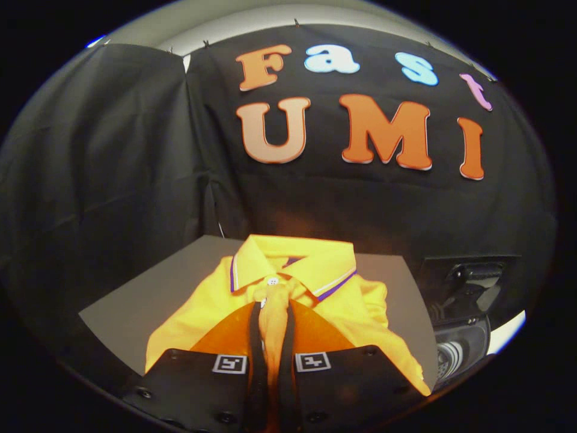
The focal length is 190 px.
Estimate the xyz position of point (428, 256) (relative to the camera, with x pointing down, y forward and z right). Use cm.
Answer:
(20.8, 71.2, 66.9)

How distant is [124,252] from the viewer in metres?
0.503

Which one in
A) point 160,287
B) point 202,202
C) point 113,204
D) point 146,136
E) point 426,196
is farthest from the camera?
point 202,202

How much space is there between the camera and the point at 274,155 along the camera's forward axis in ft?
2.491

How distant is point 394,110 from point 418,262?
76.5cm

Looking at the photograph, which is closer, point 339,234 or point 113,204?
point 113,204

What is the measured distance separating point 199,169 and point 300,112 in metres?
0.527

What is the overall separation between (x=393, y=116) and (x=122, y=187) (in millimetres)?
1052

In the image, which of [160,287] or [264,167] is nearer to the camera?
[160,287]

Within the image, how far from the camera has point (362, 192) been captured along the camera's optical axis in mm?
722

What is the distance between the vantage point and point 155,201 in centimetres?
62.0

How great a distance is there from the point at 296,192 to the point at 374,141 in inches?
15.81

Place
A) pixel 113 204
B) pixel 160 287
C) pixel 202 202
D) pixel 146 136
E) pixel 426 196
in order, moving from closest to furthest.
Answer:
pixel 160 287 → pixel 113 204 → pixel 146 136 → pixel 426 196 → pixel 202 202

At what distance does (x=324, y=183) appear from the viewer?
0.750 metres

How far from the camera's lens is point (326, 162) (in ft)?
2.349

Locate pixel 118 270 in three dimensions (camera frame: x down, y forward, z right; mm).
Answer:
(227, 473, -618)

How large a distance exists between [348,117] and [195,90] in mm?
760

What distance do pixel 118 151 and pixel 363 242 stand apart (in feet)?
3.441

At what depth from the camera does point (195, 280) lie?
0.267m

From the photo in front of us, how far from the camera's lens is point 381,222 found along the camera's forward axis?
738 millimetres

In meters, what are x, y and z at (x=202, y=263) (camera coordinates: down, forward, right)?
(0.098, 0.315, -0.154)

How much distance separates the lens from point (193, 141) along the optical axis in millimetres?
741
